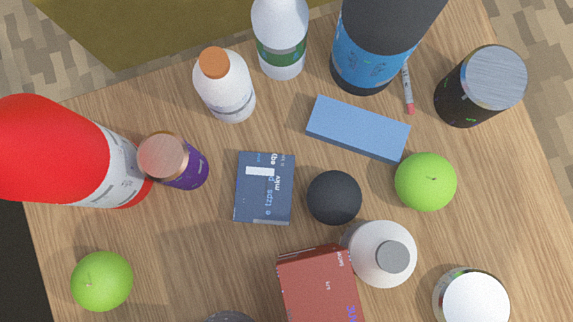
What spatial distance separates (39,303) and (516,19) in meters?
1.34

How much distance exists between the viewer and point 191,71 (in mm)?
642

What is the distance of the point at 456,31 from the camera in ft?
2.12

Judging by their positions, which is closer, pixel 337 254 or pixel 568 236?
pixel 337 254

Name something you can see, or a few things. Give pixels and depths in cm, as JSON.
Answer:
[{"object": "bottle", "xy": [224, 84], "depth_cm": 50.5}, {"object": "can", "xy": [481, 86], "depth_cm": 52.4}, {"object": "block", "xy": [357, 130], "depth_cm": 59.5}, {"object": "box", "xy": [263, 188], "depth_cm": 59.6}]

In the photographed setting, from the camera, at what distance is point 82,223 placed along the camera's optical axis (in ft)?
2.03

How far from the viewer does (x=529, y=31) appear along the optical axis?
1.34 metres

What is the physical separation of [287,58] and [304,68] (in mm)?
88

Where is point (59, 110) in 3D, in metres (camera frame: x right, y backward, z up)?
(-0.182, -0.394, 0.040)

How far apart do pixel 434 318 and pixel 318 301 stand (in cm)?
22.4

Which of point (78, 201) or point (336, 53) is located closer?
point (78, 201)

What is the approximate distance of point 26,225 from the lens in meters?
0.96

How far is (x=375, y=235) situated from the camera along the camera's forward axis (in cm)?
48.0

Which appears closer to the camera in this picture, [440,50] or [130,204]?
[130,204]

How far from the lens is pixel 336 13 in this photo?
0.65 meters

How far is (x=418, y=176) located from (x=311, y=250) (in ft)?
0.48

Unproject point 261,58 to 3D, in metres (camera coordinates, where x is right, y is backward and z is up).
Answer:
(-0.030, -0.590, 0.123)

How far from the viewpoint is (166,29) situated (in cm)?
119.2
